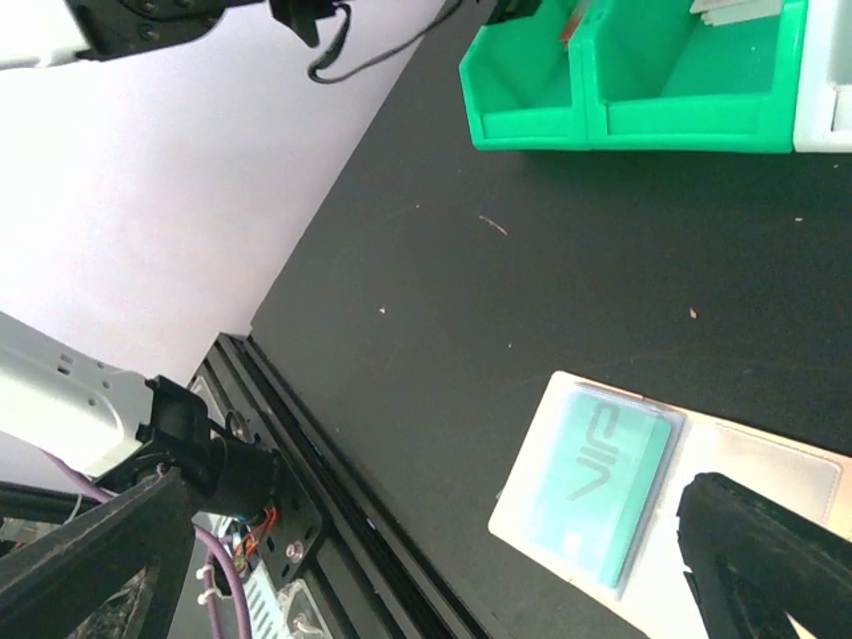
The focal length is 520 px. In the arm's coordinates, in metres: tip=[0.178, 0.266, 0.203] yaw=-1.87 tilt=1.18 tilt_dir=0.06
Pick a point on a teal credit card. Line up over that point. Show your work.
Teal credit card: pixel (607, 455)
Going straight down, the gripper lands at: (738, 596)
Error right in the image ≈ -0.041 m
Error up in the image ≈ 0.069 m
Image right, in the arm's axes = (cos(yaw), sin(yaw)) = (cos(-1.87), sin(-1.87)) = (-0.295, -0.956)
Image up, in the arm's axes = (-sin(yaw), cos(yaw)) = (0.956, -0.295)
Move = error right × image right + error up × image up = -0.041 × (-0.295, -0.956) + 0.069 × (0.956, -0.295) = (0.078, 0.019) m
Target = tip + move = (0.178, 0.266) + (0.078, 0.019) = (0.256, 0.285) m
Length of the move = √(0.078² + 0.019²) = 0.080 m
Lined up to begin with (within 0.02 m)? 0.080 ≥ 0.02, so no
